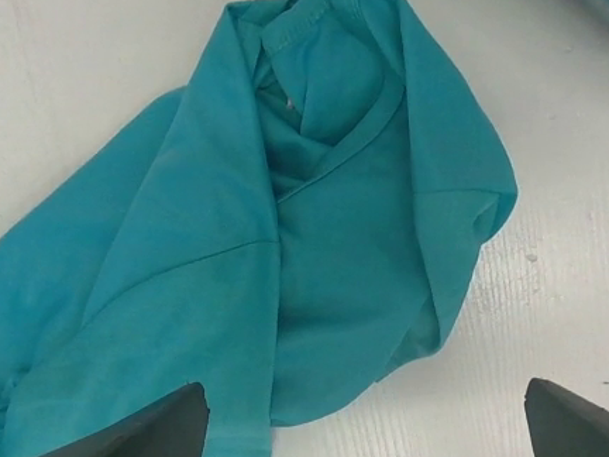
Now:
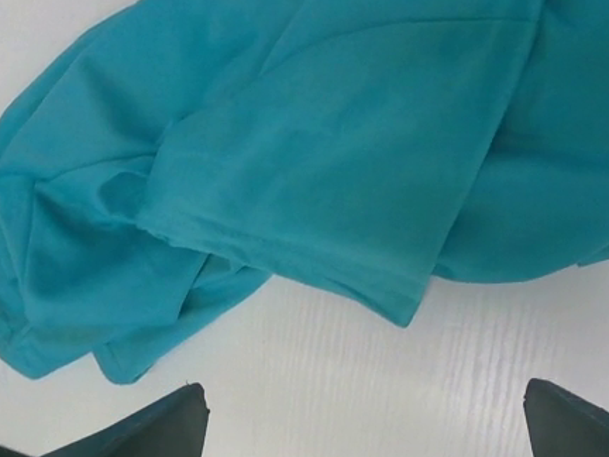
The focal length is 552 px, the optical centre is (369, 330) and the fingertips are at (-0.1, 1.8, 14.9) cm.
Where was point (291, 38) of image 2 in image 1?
[100, 293]
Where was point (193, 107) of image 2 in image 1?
[29, 360]
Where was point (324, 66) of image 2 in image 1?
[134, 307]
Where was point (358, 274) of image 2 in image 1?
[214, 447]
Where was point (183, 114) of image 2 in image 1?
[21, 367]
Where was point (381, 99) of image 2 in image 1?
[186, 317]
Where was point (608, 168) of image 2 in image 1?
[363, 317]
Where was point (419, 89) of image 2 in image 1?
[212, 303]
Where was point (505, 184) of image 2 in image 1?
[297, 348]
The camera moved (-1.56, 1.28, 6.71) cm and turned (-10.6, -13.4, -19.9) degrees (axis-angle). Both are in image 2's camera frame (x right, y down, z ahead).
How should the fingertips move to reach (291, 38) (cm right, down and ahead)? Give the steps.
Same point in image 1: (100, 293)
Lens distortion: small
Without the rotation = (100, 293) rotated by (10.6, 13.4, 19.9) degrees = (280, 131)
Parallax in y = 131 − 38 = 93 px
Pixels from centre = 131 − 330 = -199 px
Depth = (focal length × move down − pixels from centre × move ahead) / parallax = (552 × 1.28 − (-199) × 6.71) / 93 = (706.56 − (-1335.29)) / 93 = 2041.85 / 93 = 22.0 cm
Right of the camera = (x − centre x) × depth / focal length = (291 − 369) × 22.0 / 552 = -3.1 cm
Down from the camera = (y − centre y) × depth / focal length = (38 − 330) × 22.0 / 552 = -11.6 cm
Offset = (right, down, depth) − fingertips = (-3.1, -11.6, 22.0) − (-0.1, 1.8, 14.9) = (-3.0, -13.4, 7.1) cm
Would closing now pinch that exact spot? no
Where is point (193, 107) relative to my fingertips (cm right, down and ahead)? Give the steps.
Same point in image 1: (29, 360)
Lens distortion: small
Without the rotation = (29, 360) rotated by (10.6, 13.4, 19.9) degrees = (205, 174)
Parallax in y = 174 − 107 = 67 px
Pixels from centre = 174 − 330 = -156 px
Depth = (focal length × move down − pixels from centre × move ahead) / parallax = (552 × 1.28 − (-156) × 6.71) / 67 = (706.56 − (-1046.76)) / 67 = 1753.32 / 67 = 26.2 cm
Right of the camera = (x − centre x) × depth / focal length = (193 − 369) × 26.2 / 552 = -8.4 cm
Down from the camera = (y − centre y) × depth / focal length = (107 − 330) × 26.2 / 552 = -10.6 cm
Offset = (right, down, depth) − fingertips = (-8.4, -10.6, 26.2) − (-0.1, 1.8, 14.9) = (-8.3, -12.4, 11.3) cm
Would closing now pinch that exact spot? no
